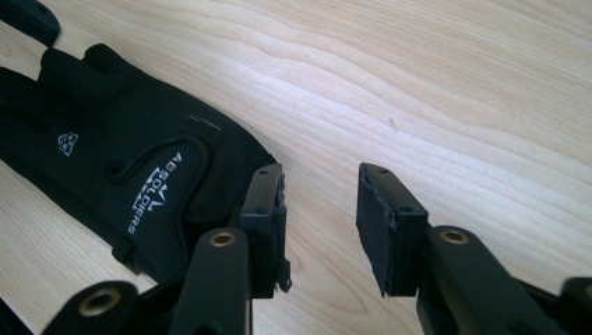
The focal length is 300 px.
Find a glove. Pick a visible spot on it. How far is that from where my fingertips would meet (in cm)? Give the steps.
Where the fingertips would meet: at (319, 185), depth ≈ 11.2 cm
Glove: at (134, 155), depth ≈ 16.9 cm
Forward = object depth - fingertip depth = 16.9 - 11.2 = 5.7 cm
Right of the fingertips ≈ -9.9 cm
Down from the fingertips ≈ -1.3 cm
Distance = √(forward² + right² + down²) = √(5.7² + (-9.9)² + (-1.3)²) = 11.5 cm
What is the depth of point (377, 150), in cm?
18.3
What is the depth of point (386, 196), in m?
0.079
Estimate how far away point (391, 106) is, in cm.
19.1
